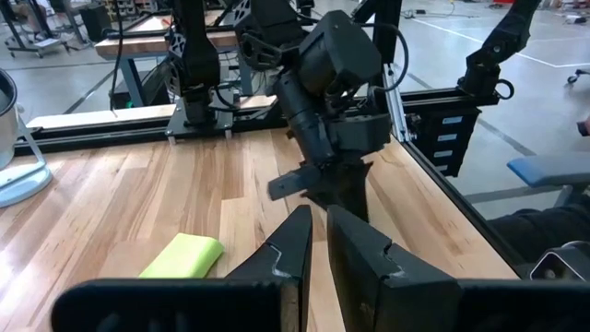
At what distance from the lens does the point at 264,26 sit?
323 millimetres

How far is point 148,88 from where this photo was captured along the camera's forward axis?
5.475 feet

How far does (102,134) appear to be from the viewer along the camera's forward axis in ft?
1.927

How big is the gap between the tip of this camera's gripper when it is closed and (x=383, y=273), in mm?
50

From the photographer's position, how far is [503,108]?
2.612m

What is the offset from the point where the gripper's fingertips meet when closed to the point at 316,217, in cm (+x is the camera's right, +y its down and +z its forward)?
(1.6, 4.6, 28.7)

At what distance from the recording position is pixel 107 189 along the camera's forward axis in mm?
462

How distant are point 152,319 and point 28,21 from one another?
6.072 m

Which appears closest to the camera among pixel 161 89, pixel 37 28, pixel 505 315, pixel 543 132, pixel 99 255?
pixel 505 315

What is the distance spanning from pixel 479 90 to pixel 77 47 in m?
5.747

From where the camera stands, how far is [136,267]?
1.118ft

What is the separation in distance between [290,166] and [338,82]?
231 millimetres

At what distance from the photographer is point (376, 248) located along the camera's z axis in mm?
71

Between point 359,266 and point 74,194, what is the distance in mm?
527

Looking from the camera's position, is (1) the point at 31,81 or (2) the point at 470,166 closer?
(2) the point at 470,166

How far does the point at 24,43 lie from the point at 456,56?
18.699 ft

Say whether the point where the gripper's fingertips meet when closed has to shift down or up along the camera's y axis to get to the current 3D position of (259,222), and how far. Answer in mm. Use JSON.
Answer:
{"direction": "down", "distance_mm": 52}

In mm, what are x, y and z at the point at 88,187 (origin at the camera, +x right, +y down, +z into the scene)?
(-329, 31, 468)

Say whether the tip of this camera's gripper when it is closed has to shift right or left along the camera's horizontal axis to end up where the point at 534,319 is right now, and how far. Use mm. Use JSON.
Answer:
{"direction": "right", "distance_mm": 19}

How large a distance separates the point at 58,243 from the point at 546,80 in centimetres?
409.3

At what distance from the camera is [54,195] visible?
1.494ft

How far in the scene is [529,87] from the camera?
9.732 ft

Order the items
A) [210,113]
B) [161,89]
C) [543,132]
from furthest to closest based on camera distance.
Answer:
[543,132]
[161,89]
[210,113]

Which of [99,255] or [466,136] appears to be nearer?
[99,255]

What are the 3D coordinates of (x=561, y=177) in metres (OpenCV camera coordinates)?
(0.581, 0.020, 0.648)

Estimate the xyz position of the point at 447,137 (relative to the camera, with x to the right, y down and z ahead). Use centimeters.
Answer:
(34.1, -6.9, 67.3)

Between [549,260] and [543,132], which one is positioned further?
[543,132]
